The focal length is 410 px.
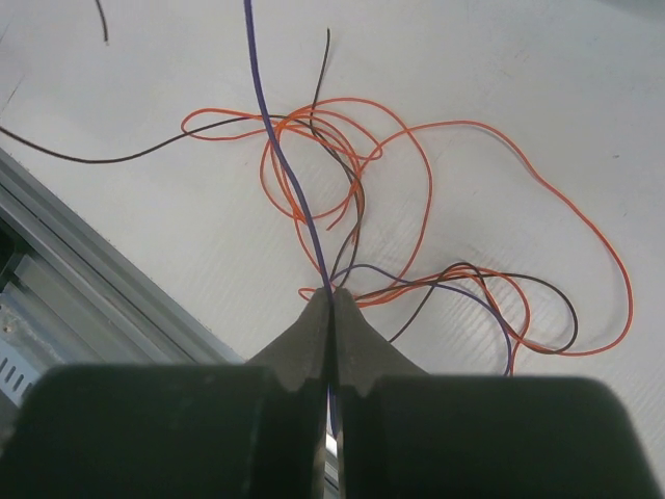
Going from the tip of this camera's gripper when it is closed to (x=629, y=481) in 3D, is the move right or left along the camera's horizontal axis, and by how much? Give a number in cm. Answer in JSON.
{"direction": "right", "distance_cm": 2.2}

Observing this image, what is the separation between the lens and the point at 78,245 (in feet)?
1.104

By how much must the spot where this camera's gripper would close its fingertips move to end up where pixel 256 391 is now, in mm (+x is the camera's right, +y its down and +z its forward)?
(-6, -5, -113)

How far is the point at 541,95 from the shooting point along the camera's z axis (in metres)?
0.257

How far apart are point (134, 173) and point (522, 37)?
0.299 m

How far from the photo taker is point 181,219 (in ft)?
1.029

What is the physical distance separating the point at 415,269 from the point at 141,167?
0.228 m

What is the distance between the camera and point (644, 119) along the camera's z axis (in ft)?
0.800

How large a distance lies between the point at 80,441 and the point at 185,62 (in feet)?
1.125

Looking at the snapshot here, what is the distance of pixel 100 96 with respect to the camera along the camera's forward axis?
333 mm

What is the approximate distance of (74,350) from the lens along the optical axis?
0.333 meters

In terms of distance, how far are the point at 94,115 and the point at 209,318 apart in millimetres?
197

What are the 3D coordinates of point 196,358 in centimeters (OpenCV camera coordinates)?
(-10.5, 7.9, 31.1)

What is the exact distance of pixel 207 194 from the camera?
1.013 ft

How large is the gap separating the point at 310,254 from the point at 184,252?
0.101m

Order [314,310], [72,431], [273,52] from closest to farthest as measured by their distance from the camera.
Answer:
[72,431] → [314,310] → [273,52]

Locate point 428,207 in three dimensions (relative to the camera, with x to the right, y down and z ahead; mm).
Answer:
(63, -32, 270)

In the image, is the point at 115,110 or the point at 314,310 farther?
the point at 115,110

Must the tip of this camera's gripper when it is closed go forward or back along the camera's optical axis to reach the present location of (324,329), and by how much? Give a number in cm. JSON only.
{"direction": "back", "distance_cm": 4.4}

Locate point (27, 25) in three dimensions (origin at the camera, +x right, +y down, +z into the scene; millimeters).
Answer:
(-268, -200, 352)

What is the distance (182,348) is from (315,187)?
162 millimetres

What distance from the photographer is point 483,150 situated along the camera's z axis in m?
0.264

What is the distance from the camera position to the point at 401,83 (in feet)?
0.910

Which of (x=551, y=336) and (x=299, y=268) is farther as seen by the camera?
(x=299, y=268)

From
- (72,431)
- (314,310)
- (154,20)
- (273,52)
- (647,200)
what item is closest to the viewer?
(72,431)

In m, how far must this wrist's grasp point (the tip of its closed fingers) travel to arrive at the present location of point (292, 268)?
0.146

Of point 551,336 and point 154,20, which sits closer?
point 551,336
